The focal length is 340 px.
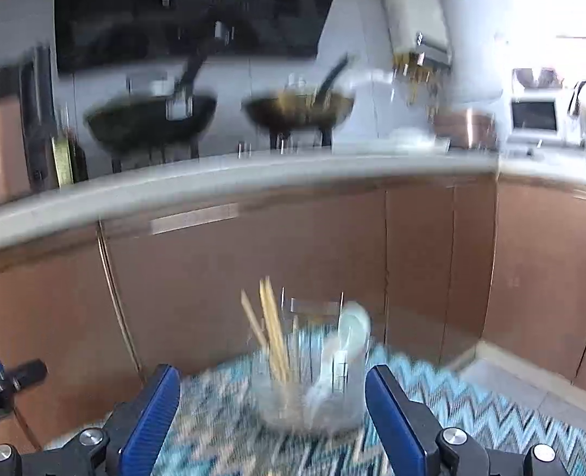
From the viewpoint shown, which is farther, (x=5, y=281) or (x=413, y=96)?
(x=413, y=96)

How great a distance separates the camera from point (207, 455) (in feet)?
1.156

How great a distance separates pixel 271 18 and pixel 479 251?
3.417 ft

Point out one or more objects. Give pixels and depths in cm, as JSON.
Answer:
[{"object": "holder", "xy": [311, 390], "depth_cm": 36.3}]

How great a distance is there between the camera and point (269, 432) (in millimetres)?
395

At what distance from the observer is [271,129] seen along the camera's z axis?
90.0 centimetres

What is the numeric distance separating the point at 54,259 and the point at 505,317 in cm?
136.6

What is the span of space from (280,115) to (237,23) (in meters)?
0.411

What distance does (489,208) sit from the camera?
3.327 ft

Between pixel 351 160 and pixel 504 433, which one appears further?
pixel 351 160

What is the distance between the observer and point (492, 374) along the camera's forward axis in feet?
3.518

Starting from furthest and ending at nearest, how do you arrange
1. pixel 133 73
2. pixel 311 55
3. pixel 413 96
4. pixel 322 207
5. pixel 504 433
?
pixel 413 96
pixel 311 55
pixel 133 73
pixel 322 207
pixel 504 433

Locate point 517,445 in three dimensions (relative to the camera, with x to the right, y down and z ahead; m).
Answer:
(0.304, 0.255, 0.300)

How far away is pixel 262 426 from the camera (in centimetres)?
40.7

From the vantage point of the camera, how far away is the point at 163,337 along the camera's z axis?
20.18 inches

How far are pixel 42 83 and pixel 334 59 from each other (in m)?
1.191

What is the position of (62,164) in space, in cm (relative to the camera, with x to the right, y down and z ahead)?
(-52.7, -19.2, 63.1)

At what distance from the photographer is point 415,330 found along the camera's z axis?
2.916 feet
